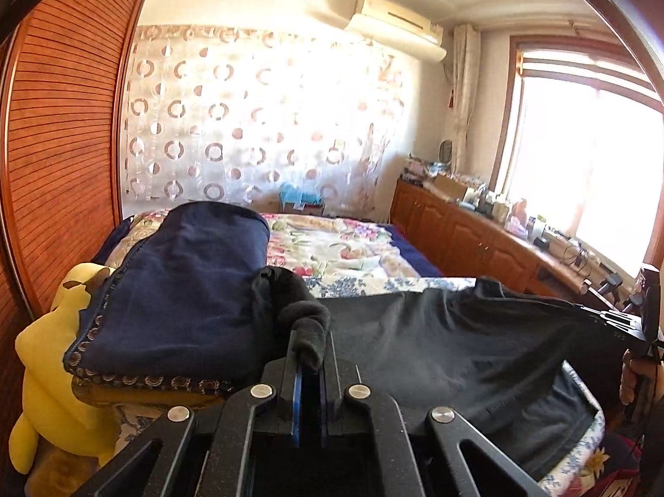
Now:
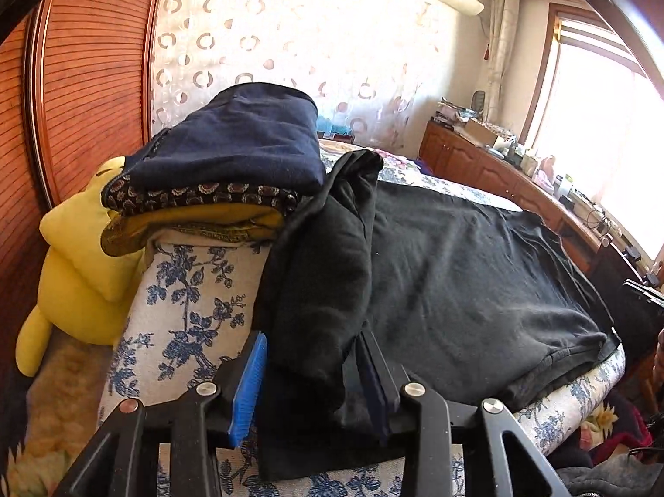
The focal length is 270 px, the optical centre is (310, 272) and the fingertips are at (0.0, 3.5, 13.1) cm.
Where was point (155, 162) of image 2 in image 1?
[103, 349]
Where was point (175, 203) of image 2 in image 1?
[129, 388]
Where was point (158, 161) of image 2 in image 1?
[105, 348]
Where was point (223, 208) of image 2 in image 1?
[171, 396]
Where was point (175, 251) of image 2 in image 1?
[138, 423]
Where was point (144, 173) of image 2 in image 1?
[95, 361]
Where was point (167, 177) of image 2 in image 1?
[115, 367]
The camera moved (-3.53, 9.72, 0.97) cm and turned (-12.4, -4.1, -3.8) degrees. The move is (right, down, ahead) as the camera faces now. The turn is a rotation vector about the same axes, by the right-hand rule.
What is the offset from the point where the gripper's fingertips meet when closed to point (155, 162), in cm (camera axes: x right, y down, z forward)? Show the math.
Same point in image 1: (103, 349)
Lens distortion: too large to triangulate
Depth ≈ 17.0 cm
Right of the camera ≈ -11.9 cm
Down from the camera ≈ -8.5 cm
Offset = (right, down, depth) − fingertips = (-11.9, -8.5, 17.0) − (0.0, 3.5, 13.1) = (-11.9, -12.0, 3.9) cm
Between the fingers? no
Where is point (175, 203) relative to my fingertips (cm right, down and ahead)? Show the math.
Same point in image 1: (129, 388)
Lens distortion: too large to triangulate
Depth ≈ 18.1 cm
Right of the camera ≈ -10.3 cm
Down from the camera ≈ -5.2 cm
Offset = (right, down, depth) − fingertips = (-10.3, -5.2, 18.1) − (0.0, 3.5, 13.1) = (-10.3, -8.7, 5.0) cm
Between the fingers? no
